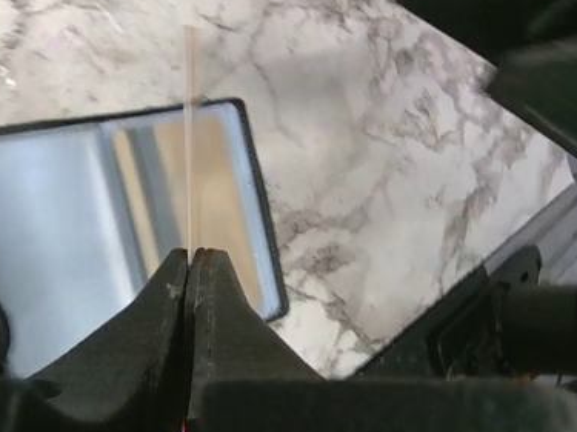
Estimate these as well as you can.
Which is closer: the surface at 2,249, the surface at 556,169?
The surface at 2,249 sits closer.

Which is closer: the surface at 414,74, the surface at 299,117?
The surface at 299,117 sits closer.

Please report the distance between the lens and the surface at 125,137. Give it in mm. No need to be exact.
About 249 mm.

Compute the depth of the surface at 205,146 in camera coordinates. Give it in mm. No need to be exact.
That's 279 mm.

